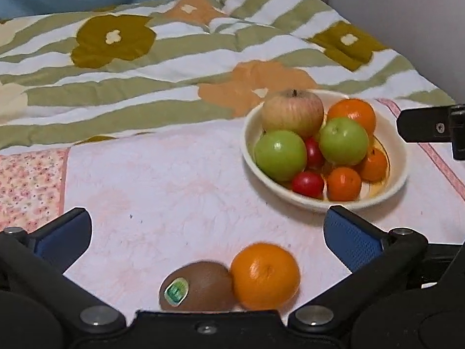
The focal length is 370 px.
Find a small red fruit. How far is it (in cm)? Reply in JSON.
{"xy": [309, 184], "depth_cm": 34.9}
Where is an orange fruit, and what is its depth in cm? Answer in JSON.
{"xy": [265, 274], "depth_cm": 26.3}
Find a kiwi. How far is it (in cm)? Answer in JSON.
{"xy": [200, 285], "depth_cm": 25.8}
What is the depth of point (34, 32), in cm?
109.1
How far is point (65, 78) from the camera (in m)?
0.910
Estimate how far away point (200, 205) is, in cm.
37.5
